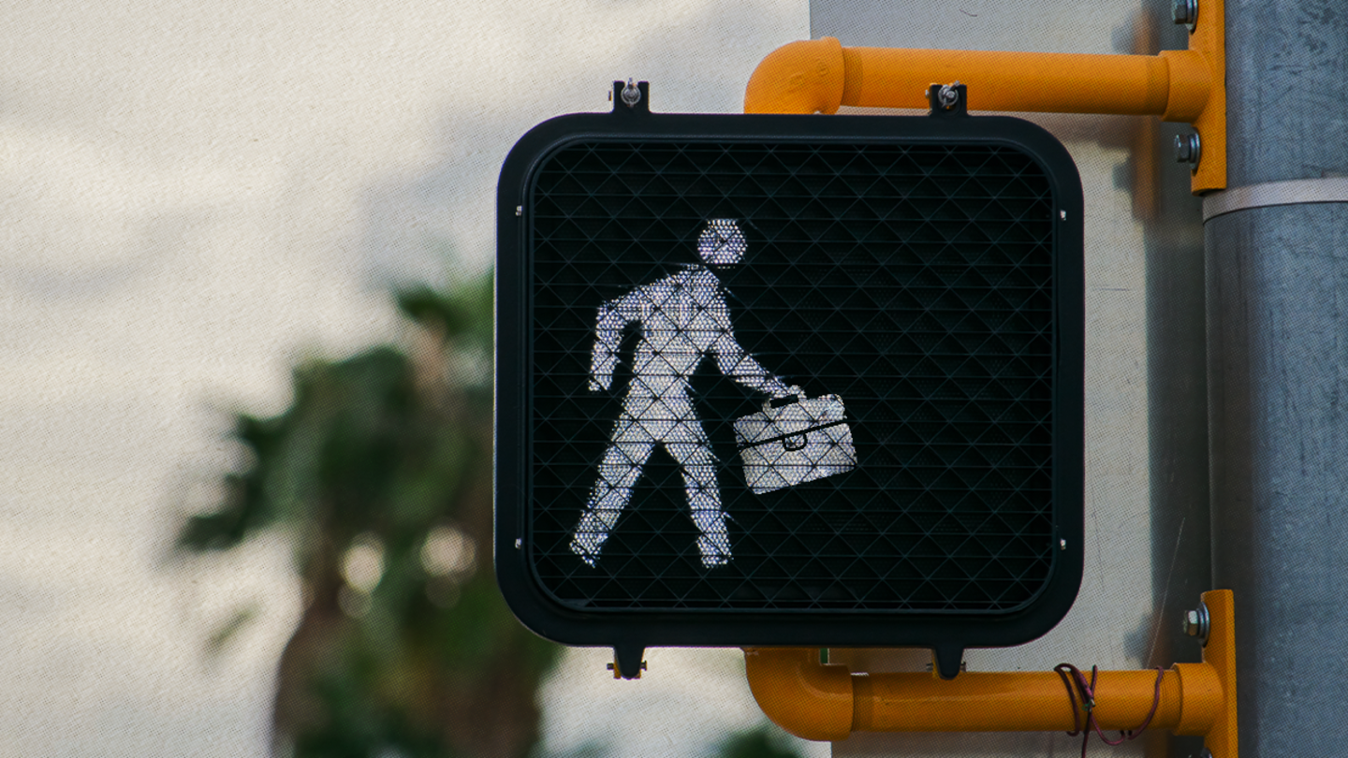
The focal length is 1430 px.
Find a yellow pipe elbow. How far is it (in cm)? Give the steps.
Pixel: (801, 692)
Edges: (744, 651), (851, 726)
Size in the image = sqrt((851 - 744)^2 + (726 - 651)^2) = 131 px
Real size: about 10.8 cm
Distance = focal length * real size / size in the image = 1430 * 10.8 / 131 = 117.9 cm
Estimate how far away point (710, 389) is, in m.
1.031
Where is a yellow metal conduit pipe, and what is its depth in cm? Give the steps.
Pixel: (999, 696)
Edges: (756, 696), (1234, 692)
Size in the image = sqrt((1234 - 756)^2 + (696 - 692)^2) = 478 px
Real size: about 40.0 cm
Distance = focal length * real size / size in the image = 1430 * 40.0 / 478 = 119.7 cm
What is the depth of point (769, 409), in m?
1.034
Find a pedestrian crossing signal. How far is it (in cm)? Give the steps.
Pixel: (787, 381)
Edges: (496, 372), (1078, 385)
Size in the image = sqrt((1078 - 496)^2 + (385 - 372)^2) = 582 px
Real size: about 42.2 cm
Distance = focal length * real size / size in the image = 1430 * 42.2 / 582 = 103.7 cm
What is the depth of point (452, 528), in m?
1.316
